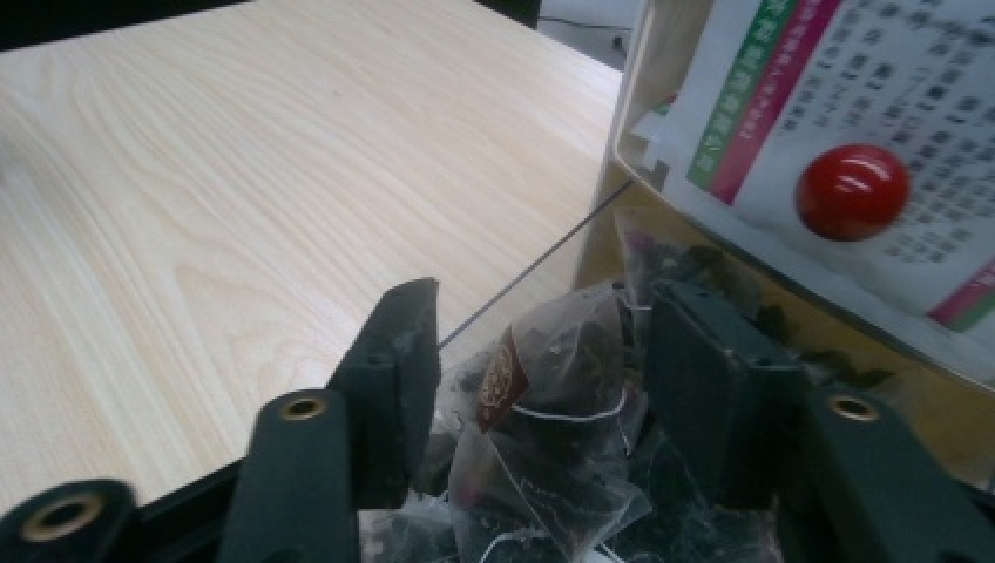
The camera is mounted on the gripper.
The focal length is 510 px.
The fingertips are 4 in off the tabletop.
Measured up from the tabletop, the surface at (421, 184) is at 0 in.
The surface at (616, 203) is 3 in above the tabletop.
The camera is 8 in above the tabletop.
